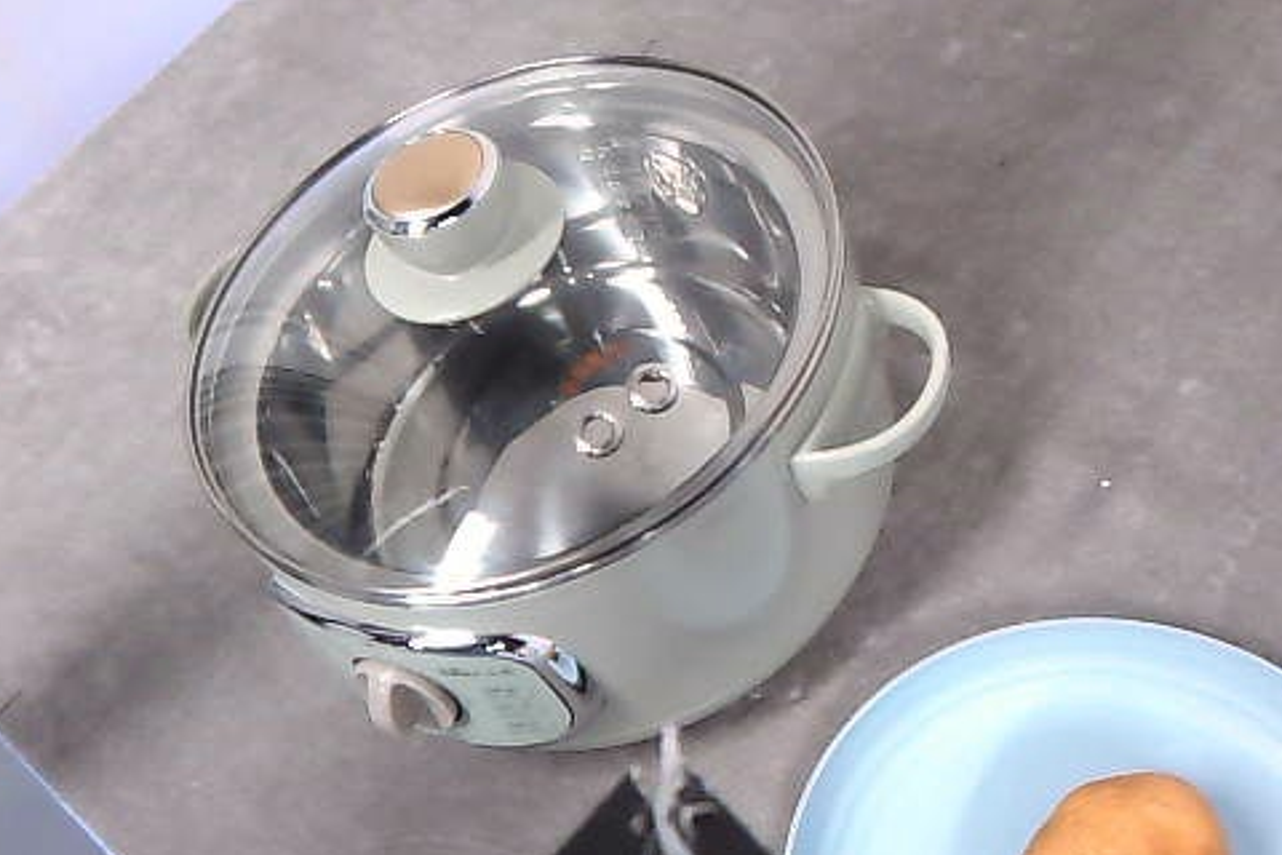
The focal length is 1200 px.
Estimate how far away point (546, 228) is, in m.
0.39
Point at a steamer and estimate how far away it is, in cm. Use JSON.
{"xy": [588, 599], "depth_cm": 36.8}
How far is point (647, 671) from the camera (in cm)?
40.4
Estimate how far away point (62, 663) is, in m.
0.58
